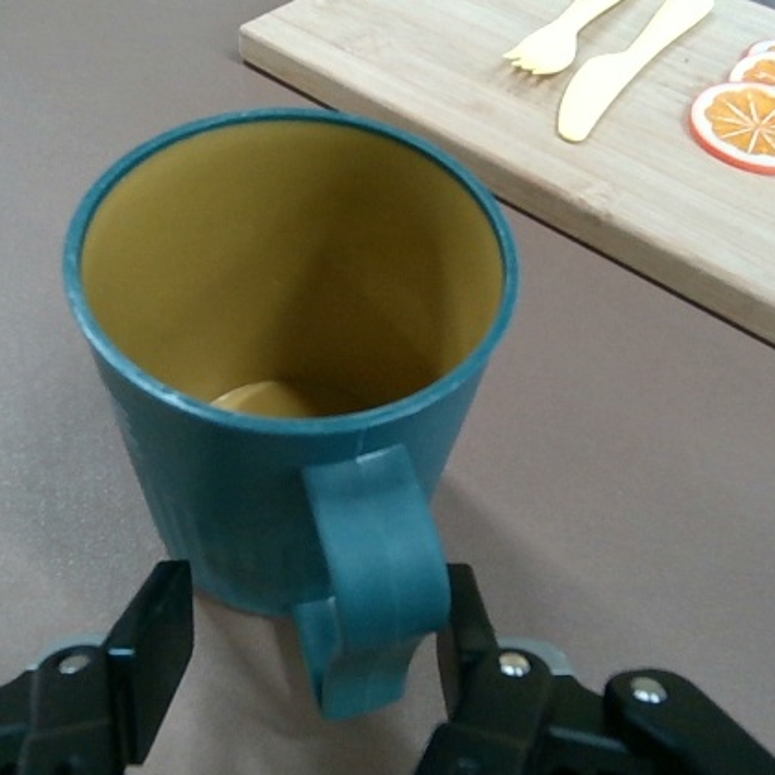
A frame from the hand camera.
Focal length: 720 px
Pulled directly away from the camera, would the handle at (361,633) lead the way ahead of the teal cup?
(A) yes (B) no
(B) no
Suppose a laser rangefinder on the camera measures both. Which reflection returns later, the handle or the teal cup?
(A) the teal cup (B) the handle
(A) the teal cup
